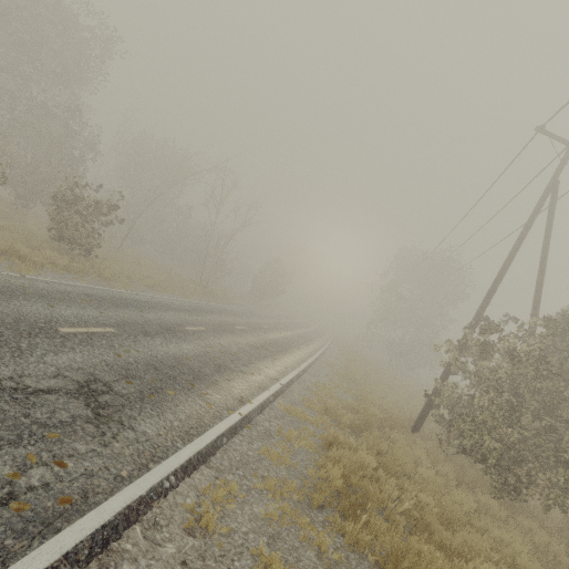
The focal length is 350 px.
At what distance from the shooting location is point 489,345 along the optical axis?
40.8ft

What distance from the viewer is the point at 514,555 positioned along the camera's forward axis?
19.1 ft

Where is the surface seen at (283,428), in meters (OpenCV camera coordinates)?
(0.00, 3.23, 7.73)

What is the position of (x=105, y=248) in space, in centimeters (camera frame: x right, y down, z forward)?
(-1246, -242, 2552)

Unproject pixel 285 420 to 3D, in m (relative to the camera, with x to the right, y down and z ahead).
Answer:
(0.03, 3.25, 8.29)

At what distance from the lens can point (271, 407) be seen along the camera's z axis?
8597 mm

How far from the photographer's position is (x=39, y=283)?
9687 mm

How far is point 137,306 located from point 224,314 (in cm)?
735

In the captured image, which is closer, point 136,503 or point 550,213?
point 136,503

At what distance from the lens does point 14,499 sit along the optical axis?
3020mm

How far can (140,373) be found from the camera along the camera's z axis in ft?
21.7

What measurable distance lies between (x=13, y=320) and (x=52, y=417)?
122 inches

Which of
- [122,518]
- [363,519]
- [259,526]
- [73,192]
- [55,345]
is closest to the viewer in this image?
[122,518]

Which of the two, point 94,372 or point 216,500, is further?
point 94,372

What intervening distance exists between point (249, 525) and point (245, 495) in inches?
17.4

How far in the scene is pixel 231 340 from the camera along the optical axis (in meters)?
13.3

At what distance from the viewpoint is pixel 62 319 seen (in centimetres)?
756

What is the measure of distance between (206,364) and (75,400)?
4.28m

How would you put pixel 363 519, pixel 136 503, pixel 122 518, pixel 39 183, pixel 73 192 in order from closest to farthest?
pixel 122 518
pixel 136 503
pixel 363 519
pixel 73 192
pixel 39 183

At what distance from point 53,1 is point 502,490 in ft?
96.6

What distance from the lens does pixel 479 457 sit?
8.76 metres

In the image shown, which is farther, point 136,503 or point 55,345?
point 55,345
